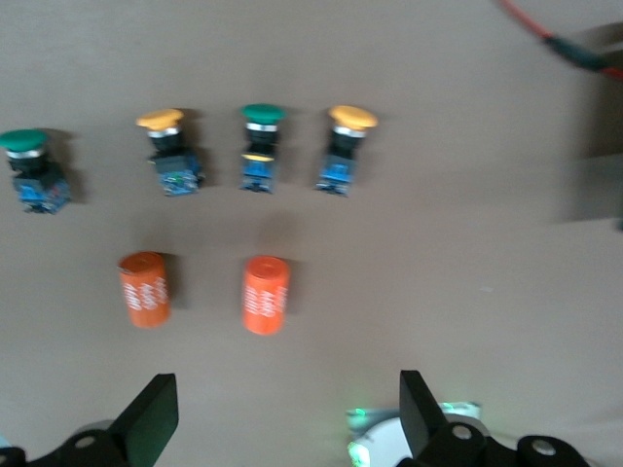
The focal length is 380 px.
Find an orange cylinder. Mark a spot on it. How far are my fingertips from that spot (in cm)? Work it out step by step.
Where the fingertips would meet: at (290, 380), depth ≈ 16.4 cm
Orange cylinder: at (141, 269), depth ≈ 41.6 cm
Ahead = object depth − fingertip depth = 41.6 − 16.4 = 25.2 cm
Right of the fingertips ≈ -18.1 cm
Down from the fingertips ≈ -2.6 cm
Straight-line distance = √(ahead² + right² + down²) = √(25.2² + (-18.1)² + (-2.6)²) = 31.1 cm
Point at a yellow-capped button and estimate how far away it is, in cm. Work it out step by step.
Pixel: (355, 119)
Edge pixels: (330, 110), (375, 125)
Size in pixels = √((375 − 330)² + (125 − 110)²) = 47 px
Real size ≈ 4.2 cm
Depth = focal length × real size ÷ size in pixels = 380 × 4.2 ÷ 47 = 34.0 cm
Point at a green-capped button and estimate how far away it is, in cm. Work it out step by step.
Pixel: (263, 114)
Edge pixels: (242, 113), (285, 113)
Size in pixels = 285 − 242 = 43 px
Real size ≈ 3.8 cm
Depth = focal length × real size ÷ size in pixels = 380 × 3.8 ÷ 43 = 33.6 cm
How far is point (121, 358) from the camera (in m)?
0.527
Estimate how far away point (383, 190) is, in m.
0.395
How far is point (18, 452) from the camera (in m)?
0.097
